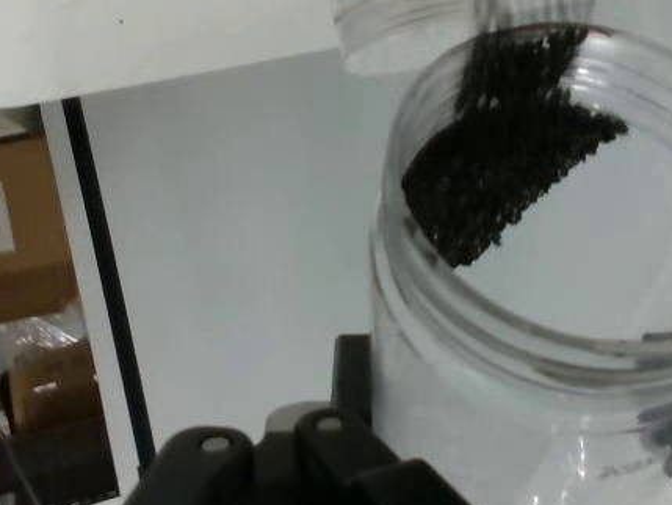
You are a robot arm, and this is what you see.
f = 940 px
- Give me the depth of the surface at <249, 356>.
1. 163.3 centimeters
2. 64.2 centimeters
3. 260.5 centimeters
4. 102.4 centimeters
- 4.
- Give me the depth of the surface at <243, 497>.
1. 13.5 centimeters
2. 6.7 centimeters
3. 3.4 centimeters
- 1.
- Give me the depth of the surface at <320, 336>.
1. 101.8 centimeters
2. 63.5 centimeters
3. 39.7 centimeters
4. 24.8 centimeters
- 1.
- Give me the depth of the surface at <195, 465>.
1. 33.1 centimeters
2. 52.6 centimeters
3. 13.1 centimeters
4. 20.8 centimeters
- 3.
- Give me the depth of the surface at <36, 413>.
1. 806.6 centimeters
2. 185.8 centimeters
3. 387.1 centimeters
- 2.
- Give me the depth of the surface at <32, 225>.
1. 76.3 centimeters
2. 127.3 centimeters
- 2.
